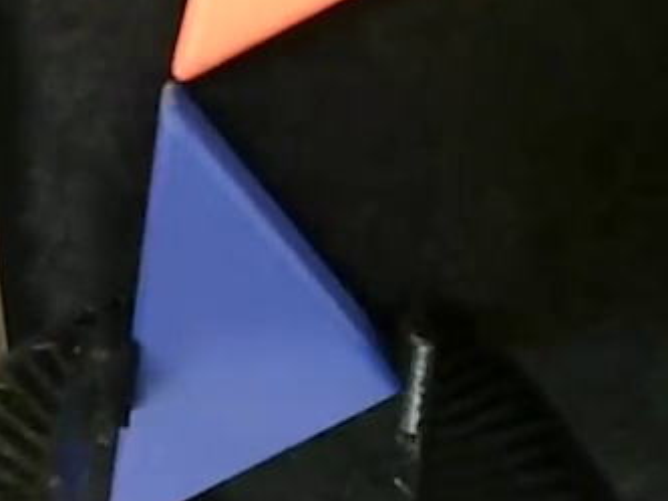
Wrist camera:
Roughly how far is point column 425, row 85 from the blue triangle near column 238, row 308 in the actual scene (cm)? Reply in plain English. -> The vector from point column 425, row 85 to the blue triangle near column 238, row 308 has a length of 3.8 centimetres.
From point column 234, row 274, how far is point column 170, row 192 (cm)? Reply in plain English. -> The estimated distance from point column 170, row 192 to point column 234, row 274 is 1.5 centimetres.
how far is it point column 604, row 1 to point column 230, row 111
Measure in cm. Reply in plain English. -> The distance separating point column 604, row 1 and point column 230, row 111 is roughly 4.5 centimetres.
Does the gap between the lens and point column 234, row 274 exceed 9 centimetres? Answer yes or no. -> yes
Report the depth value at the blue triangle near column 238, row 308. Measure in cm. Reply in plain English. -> The blue triangle near column 238, row 308 sits 12.1 centimetres from the camera.
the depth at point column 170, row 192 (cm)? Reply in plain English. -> The depth at point column 170, row 192 is 11.1 centimetres.
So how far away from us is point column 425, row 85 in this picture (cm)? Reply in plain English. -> Relative to the camera, point column 425, row 85 sits at a depth of 11.2 centimetres.
